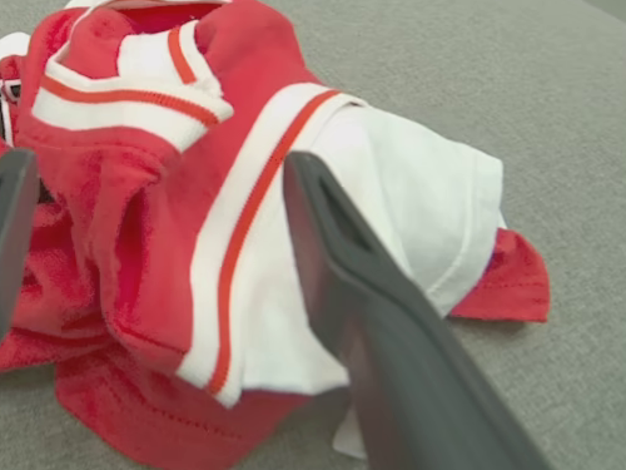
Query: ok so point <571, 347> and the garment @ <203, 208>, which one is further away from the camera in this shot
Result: point <571, 347>
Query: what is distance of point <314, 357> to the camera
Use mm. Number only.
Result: 146
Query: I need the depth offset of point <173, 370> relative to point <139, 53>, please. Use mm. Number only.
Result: -29
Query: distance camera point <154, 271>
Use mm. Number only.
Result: 124
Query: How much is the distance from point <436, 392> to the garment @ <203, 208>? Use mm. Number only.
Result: 86
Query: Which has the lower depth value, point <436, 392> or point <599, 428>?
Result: point <436, 392>
